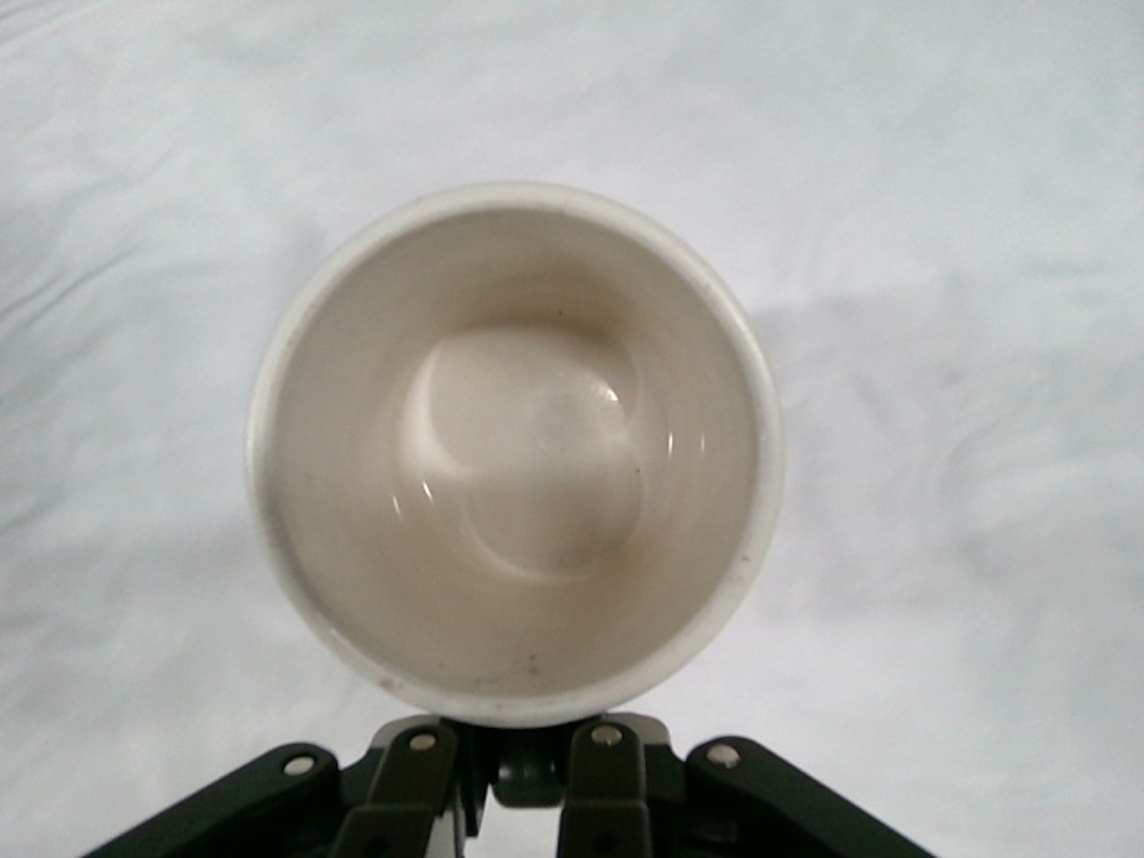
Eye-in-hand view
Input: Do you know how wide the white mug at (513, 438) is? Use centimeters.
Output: approx. 10 cm
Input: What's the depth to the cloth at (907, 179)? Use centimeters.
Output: approx. 27 cm
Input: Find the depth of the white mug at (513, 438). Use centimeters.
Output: approx. 20 cm
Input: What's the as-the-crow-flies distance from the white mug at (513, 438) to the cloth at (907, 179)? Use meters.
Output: approx. 0.20 m
